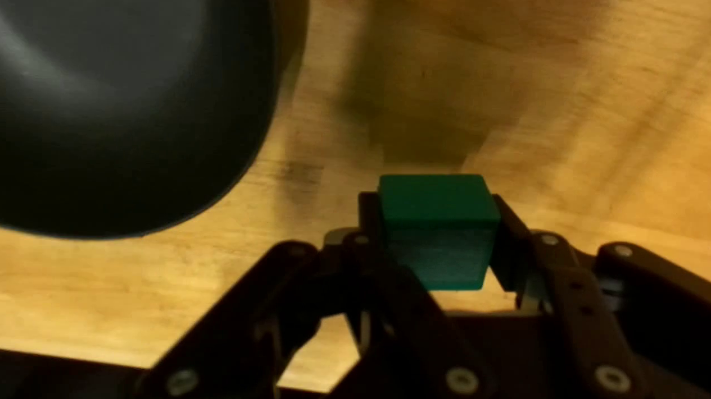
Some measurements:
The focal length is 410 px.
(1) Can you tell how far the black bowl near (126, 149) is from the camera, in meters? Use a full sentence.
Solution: Looking through the camera, the black bowl near (126, 149) is about 0.193 meters away.
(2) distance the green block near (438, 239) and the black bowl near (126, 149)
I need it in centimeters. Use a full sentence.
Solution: The actual distance between the green block near (438, 239) and the black bowl near (126, 149) is close to 14.8 centimeters.
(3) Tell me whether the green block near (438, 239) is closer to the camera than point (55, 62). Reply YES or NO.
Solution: YES.
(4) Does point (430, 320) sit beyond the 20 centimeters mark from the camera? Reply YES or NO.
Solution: NO.
